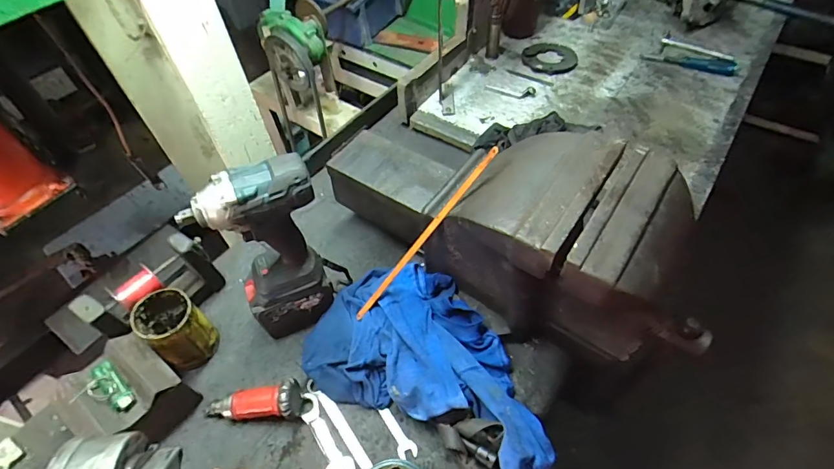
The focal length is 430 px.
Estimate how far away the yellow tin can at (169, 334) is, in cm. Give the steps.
Edges: (144, 297), (208, 361)
Physical size across the view ≈ 13.0 cm
Size in the image = sqrt((208 - 144)^2 + (361 - 297)^2) = 91 px
Distance = focal length * physical size / size in the image = 430 * 13.0 / 91 = 61.4 cm
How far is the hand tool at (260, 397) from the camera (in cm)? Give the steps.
Edges: (206, 409), (303, 404)
Physical size across the view ≈ 13.2 cm
Size in the image = sqrt((303 - 206)^2 + (409 - 404)^2) = 97 px
Distance = focal length * physical size / size in the image = 430 * 13.2 / 97 = 58.5 cm
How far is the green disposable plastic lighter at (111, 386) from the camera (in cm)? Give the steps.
Edges: (95, 365), (129, 410)
Physical size across the view ≈ 7.1 cm
Size in the image = sqrt((129 - 95)^2 + (410 - 365)^2) = 56 px
Distance = focal length * physical size / size in the image = 430 * 7.1 / 56 = 54.5 cm
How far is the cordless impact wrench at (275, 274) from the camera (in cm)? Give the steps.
Edges: (212, 174), (326, 310)
Physical size across the view ≈ 23.7 cm
Size in the image = sqrt((326 - 212)^2 + (310 - 174)^2) = 177 px
Distance = focal length * physical size / size in the image = 430 * 23.7 / 177 = 57.6 cm
